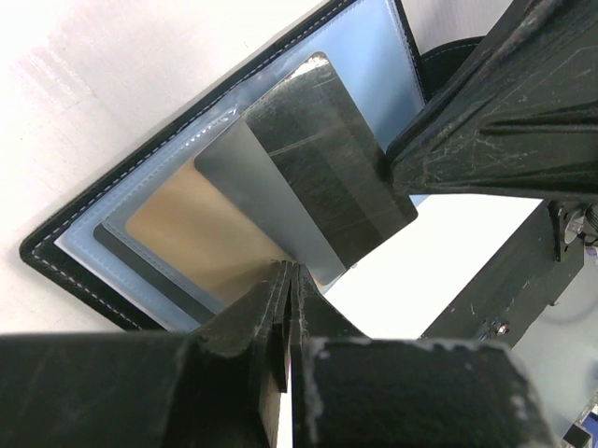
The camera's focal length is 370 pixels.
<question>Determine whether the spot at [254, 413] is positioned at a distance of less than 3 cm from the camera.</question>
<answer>Nope</answer>
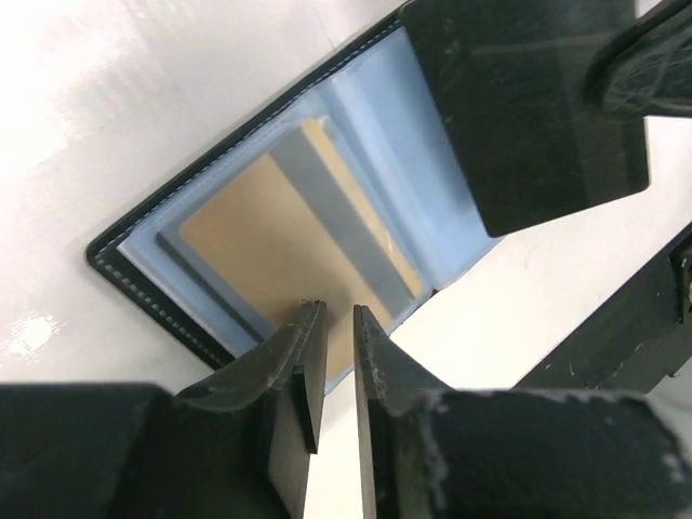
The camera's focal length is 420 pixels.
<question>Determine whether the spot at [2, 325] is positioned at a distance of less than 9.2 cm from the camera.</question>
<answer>Nope</answer>
